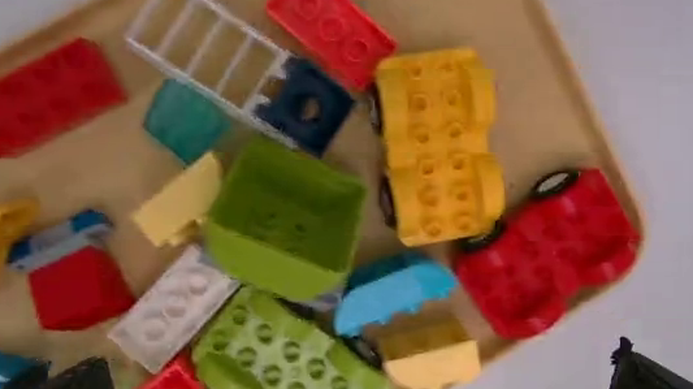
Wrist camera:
Tapping the green hollow block at (286, 214) on its left side as the camera sees it: will that move the green hollow block at (286, 214) away from the teal block at (395, 289)?
No

Which direction should a lid resting on the teal block at (395, 289) be shifted in the image to cover the green hollow block at (286, 214) instead, left or right?
Left

